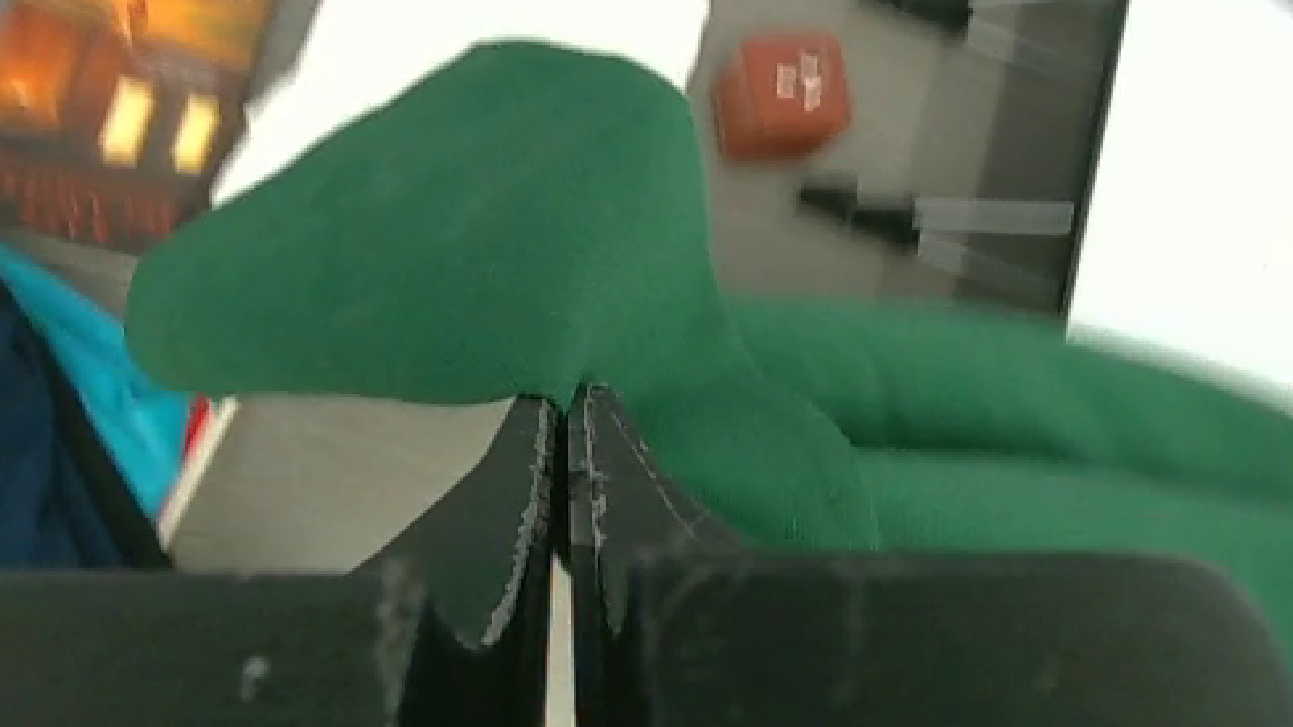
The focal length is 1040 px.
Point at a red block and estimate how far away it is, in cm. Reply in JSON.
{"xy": [783, 93], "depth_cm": 54.8}
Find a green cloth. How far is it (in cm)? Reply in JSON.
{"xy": [918, 408], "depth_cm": 31.8}
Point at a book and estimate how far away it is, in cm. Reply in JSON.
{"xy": [112, 80], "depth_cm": 54.1}
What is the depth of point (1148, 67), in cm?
52.3
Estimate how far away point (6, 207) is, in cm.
51.4
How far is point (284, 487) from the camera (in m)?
0.518
